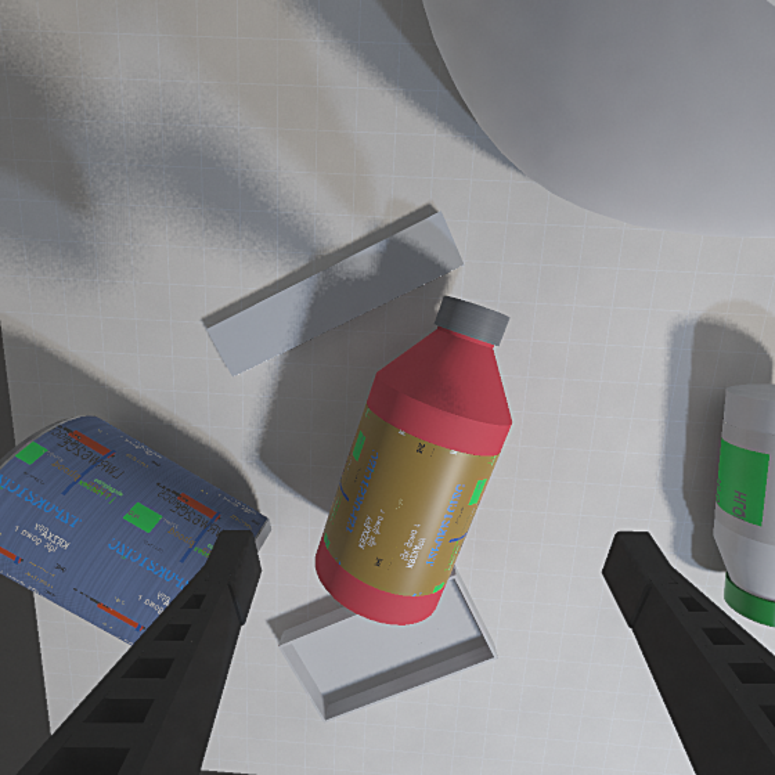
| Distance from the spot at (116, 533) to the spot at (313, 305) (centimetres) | 13.1 |
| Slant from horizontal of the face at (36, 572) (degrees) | 8 |
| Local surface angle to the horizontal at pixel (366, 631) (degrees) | 0 |
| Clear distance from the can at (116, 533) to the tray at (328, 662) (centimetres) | 4.2 |
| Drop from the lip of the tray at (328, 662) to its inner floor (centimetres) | 1.0 |
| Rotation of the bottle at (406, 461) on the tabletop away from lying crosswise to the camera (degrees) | 71 |
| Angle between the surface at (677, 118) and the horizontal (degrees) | 88 |
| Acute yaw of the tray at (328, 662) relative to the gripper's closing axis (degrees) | 26 |
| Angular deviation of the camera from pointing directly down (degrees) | 11 |
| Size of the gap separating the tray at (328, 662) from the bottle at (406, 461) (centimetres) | 1.2 |
